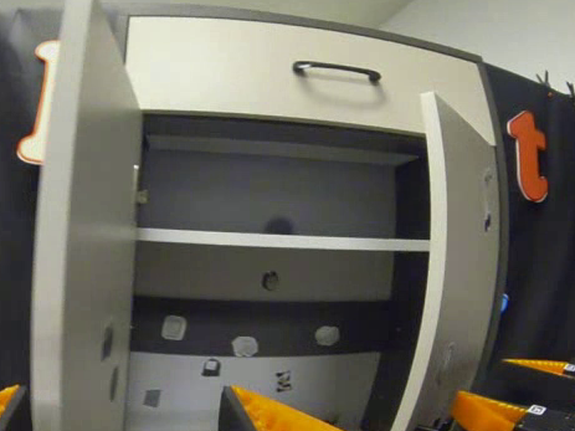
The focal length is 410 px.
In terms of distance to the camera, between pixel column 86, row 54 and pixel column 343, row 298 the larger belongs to pixel column 343, row 298.
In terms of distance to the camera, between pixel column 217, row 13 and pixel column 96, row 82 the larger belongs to pixel column 217, row 13.
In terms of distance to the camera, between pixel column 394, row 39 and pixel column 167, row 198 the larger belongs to pixel column 167, row 198.
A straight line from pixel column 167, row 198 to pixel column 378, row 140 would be 37.7 cm long.
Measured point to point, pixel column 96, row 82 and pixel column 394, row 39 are 44.1 cm apart.
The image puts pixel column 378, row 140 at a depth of 50.7 cm.
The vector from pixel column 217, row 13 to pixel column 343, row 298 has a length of 58.1 cm.
